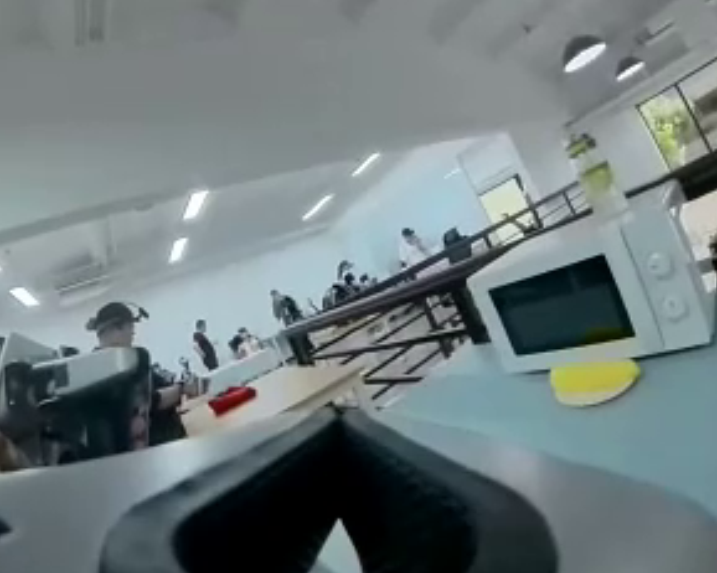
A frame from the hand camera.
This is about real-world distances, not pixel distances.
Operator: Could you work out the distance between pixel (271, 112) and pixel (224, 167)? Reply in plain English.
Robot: My estimate is 67cm.
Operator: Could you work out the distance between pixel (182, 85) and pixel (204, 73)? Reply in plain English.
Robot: My estimate is 23cm.
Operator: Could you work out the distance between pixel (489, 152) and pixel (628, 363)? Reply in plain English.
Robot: My estimate is 557cm.
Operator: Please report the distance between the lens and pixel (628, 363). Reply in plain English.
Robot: Maybe 58cm.
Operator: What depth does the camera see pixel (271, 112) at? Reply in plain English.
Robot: Somewhere near 278cm.
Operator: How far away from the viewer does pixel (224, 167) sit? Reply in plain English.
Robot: Roughly 251cm from the viewpoint.
